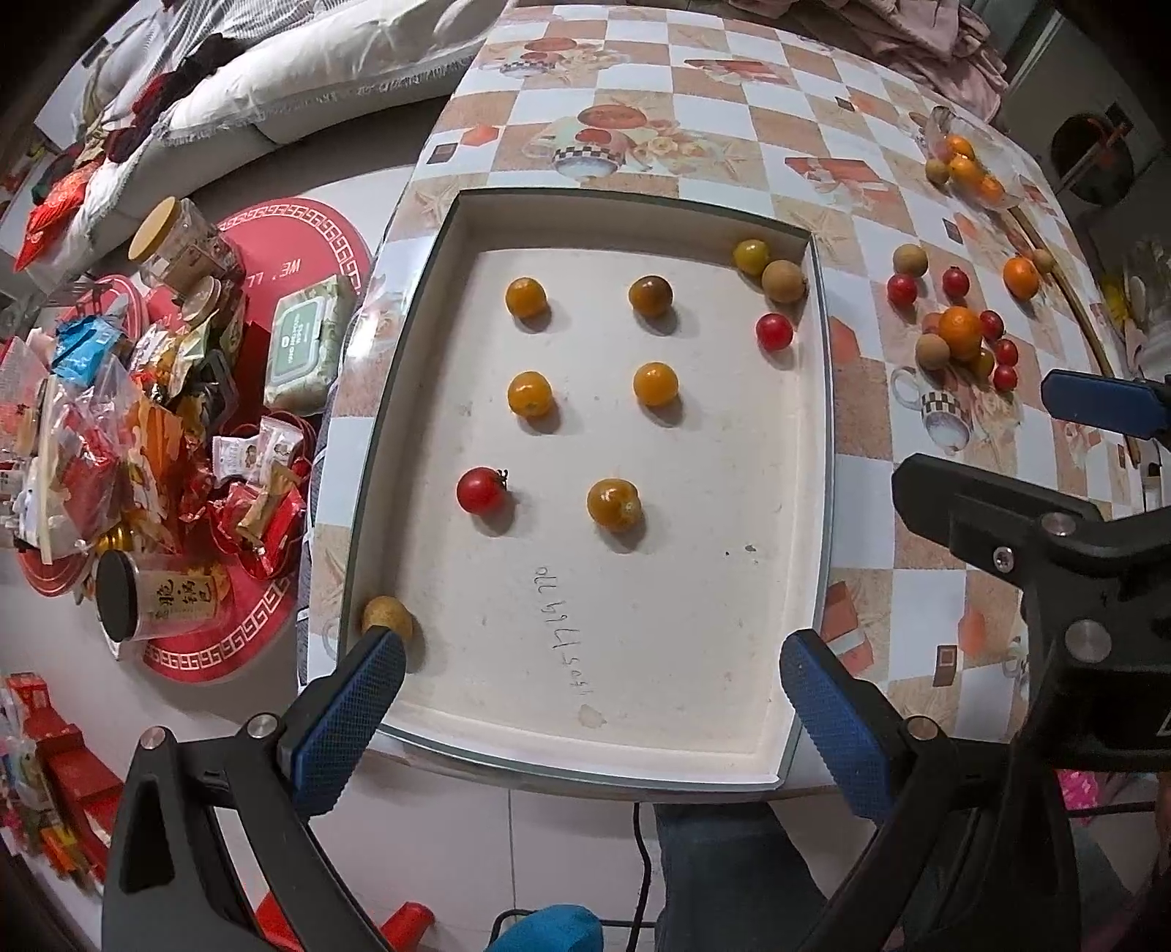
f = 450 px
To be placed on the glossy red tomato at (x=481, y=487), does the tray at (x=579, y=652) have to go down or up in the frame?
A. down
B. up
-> B
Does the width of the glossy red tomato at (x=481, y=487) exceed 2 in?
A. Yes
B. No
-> B
